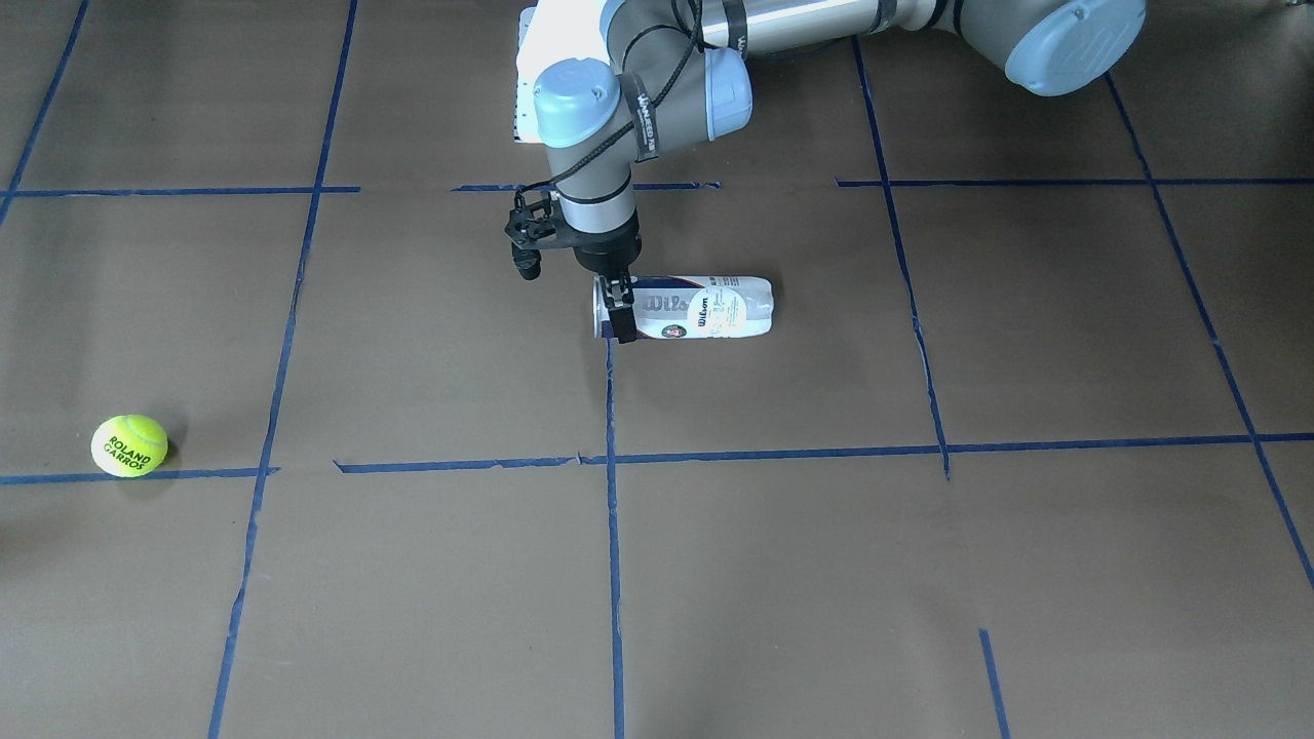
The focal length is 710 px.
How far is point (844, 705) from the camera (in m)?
0.735
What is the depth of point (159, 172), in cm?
97.2
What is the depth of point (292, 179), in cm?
97.1
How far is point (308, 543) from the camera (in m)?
0.781
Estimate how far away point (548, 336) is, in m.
0.894
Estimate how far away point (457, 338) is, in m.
0.887
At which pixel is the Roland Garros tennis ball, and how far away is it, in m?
(131, 445), 0.759 m
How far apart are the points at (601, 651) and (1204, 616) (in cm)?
66.9
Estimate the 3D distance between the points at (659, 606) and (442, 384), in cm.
36.8
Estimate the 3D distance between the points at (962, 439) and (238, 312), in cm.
91.2
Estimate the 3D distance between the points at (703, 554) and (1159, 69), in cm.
107.7
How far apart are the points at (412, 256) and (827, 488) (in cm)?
60.7
